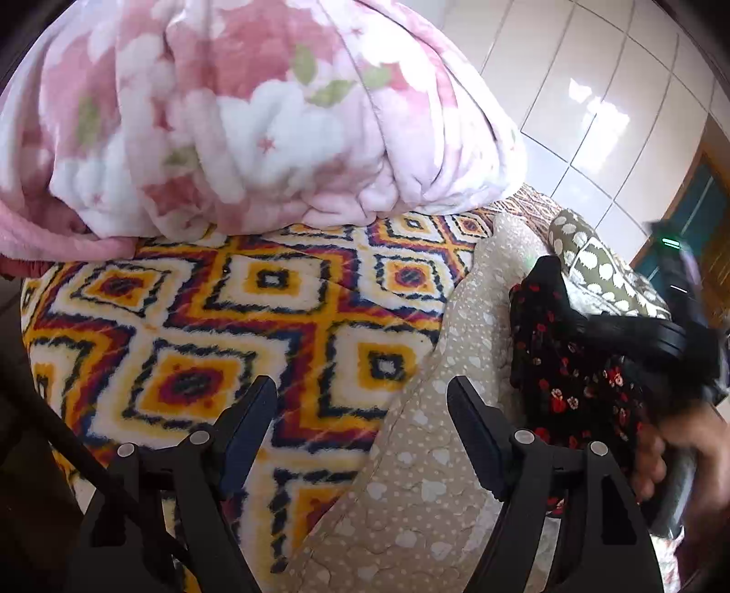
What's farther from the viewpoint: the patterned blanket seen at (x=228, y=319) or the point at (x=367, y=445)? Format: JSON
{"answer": "patterned blanket seen at (x=228, y=319)"}
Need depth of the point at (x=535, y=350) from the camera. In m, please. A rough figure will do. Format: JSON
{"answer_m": 0.21}
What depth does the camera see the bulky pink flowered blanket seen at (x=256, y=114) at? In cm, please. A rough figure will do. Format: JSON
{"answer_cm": 17}
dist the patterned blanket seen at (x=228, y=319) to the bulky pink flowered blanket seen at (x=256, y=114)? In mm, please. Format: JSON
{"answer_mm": 166}
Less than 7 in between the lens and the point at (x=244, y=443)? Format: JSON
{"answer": true}
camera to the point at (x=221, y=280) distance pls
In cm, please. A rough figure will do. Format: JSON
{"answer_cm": 23}
